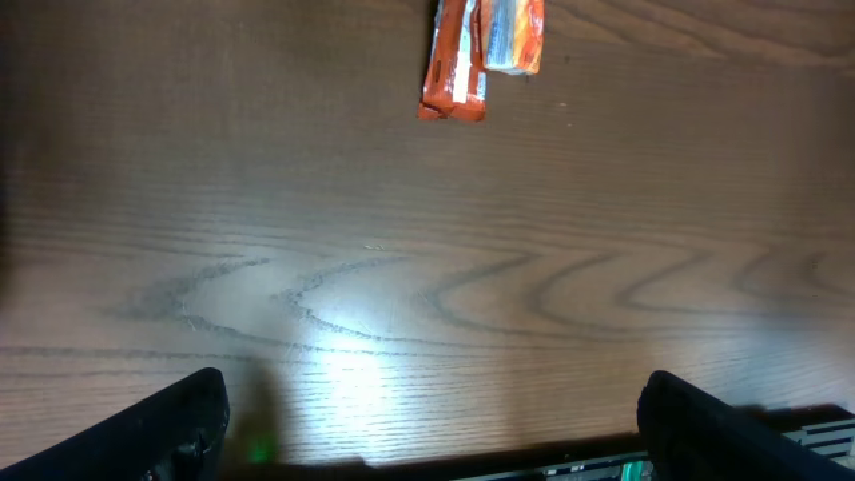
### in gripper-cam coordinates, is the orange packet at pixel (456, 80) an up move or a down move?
Up.

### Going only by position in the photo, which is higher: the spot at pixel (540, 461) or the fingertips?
The fingertips.

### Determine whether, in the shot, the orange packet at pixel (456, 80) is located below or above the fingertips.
Above.

